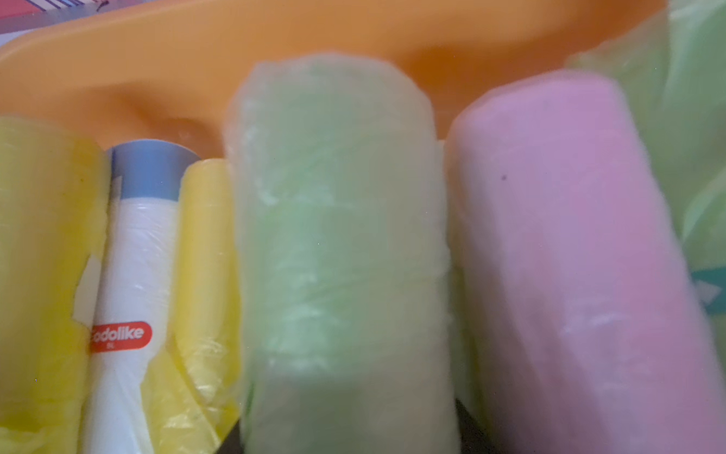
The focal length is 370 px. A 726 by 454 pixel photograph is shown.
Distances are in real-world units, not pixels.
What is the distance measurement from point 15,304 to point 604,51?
0.200m

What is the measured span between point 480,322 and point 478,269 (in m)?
0.012

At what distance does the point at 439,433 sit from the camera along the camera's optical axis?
7.0 centimetres

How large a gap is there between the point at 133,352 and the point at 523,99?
0.161 meters

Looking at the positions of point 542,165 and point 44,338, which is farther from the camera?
point 44,338

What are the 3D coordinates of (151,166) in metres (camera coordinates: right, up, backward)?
(-0.099, 0.027, -0.167)

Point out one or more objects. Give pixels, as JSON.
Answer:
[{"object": "pale green roll", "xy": [340, 225]}]

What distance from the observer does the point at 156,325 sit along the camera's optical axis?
0.486 ft

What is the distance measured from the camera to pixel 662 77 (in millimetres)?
92

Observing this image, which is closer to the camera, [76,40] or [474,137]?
[474,137]

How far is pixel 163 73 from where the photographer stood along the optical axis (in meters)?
0.178

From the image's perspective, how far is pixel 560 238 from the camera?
0.081 m

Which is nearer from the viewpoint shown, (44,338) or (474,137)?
(474,137)

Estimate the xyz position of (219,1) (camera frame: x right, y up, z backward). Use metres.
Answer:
(-0.060, 0.088, -0.147)

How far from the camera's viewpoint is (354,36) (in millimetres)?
164

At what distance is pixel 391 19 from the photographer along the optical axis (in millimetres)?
157

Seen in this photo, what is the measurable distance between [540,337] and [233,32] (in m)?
0.162

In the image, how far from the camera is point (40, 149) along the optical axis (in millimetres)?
137
